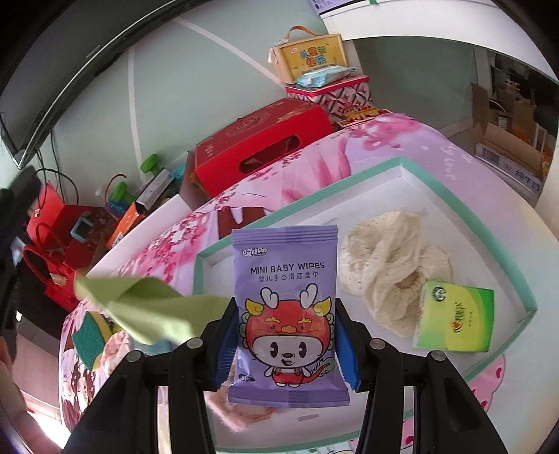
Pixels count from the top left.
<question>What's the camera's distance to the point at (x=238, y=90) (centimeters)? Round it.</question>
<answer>54 cm</answer>
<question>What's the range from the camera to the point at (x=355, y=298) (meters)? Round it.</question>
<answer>0.18 m</answer>
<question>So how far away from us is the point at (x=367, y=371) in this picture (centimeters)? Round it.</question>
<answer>7 cm</answer>
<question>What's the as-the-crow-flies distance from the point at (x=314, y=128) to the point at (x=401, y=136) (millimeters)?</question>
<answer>220 mm</answer>
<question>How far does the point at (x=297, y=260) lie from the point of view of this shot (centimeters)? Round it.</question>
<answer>12 cm</answer>
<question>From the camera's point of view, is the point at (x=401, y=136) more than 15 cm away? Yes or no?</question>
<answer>yes</answer>
